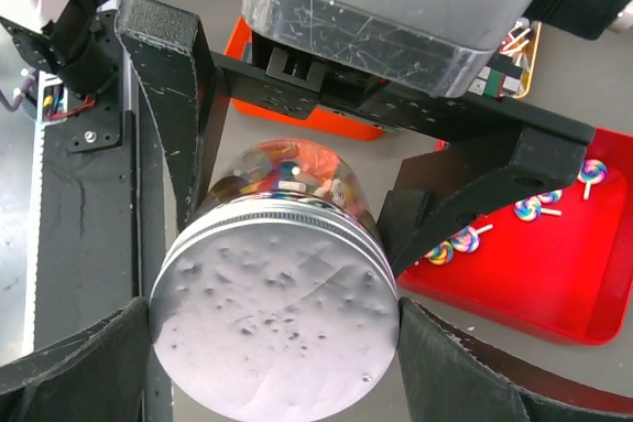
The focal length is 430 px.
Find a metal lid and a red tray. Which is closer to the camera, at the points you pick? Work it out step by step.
Metal lid: at (273, 298), depth ~ 13.6 cm
Red tray: at (553, 278), depth ~ 40.3 cm
Depths: 13.6 < 40.3
Closer to the camera: metal lid
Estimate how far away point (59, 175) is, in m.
0.515
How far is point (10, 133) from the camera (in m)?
0.545
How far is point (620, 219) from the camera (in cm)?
40.0
